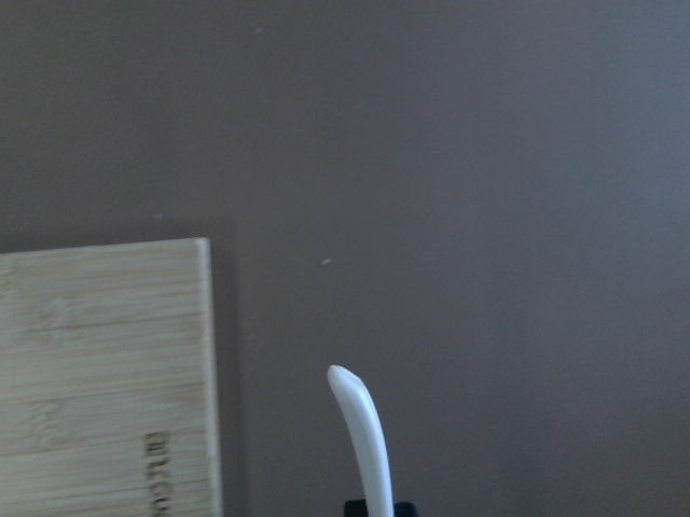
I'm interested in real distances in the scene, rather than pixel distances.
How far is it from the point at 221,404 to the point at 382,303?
3.64 inches

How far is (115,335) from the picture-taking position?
0.221 metres

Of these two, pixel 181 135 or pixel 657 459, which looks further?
pixel 657 459

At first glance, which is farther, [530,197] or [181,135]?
[530,197]

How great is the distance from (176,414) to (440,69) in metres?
0.206

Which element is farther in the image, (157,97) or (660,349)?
(660,349)

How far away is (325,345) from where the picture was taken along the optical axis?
0.248m

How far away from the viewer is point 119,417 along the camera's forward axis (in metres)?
0.222

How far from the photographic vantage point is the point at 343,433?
0.826 ft

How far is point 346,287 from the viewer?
9.78 inches

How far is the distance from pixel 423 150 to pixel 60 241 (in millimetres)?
177

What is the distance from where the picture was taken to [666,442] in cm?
27.5

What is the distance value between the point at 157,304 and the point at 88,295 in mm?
29

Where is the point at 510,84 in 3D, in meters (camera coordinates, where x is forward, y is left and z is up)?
(0.253, -0.083, 0.089)

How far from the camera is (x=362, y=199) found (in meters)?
0.247

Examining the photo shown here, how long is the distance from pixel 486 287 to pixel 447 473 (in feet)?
0.324

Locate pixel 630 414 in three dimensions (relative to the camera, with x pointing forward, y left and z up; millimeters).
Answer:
(271, -154, -83)

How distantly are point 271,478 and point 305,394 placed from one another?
0.045 m

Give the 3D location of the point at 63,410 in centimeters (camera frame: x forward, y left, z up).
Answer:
(21.9, 12.4, -6.6)

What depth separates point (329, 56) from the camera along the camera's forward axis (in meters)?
0.242

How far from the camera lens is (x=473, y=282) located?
256mm
